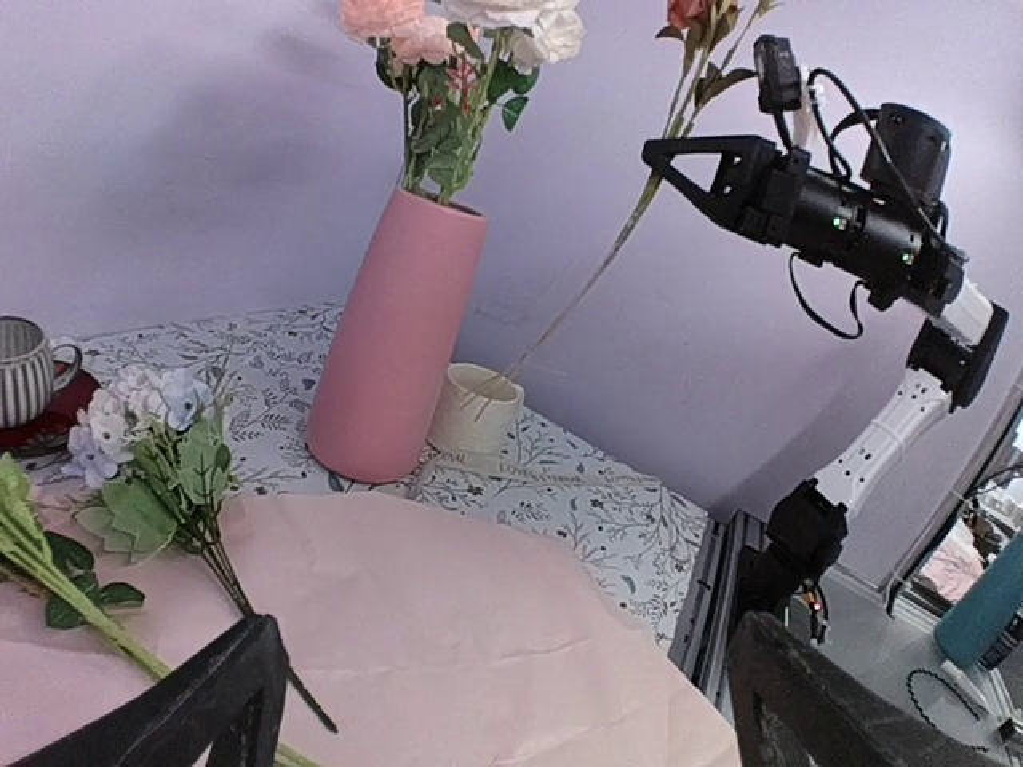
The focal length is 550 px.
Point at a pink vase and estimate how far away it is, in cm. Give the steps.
Location: (392, 347)
Endpoints: (340, 323), (450, 357)
Size in the image = sqrt((450 - 340)**2 + (357 - 323)**2) = 115 px
True size ~ 10.4 cm
Depth = focal length * true size / size in the image = 550 * 10.4 / 115 = 49.7 cm
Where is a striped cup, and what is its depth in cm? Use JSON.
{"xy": [29, 384], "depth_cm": 33.3}
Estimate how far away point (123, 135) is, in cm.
44.7
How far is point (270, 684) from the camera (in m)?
0.086
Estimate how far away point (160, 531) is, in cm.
30.9
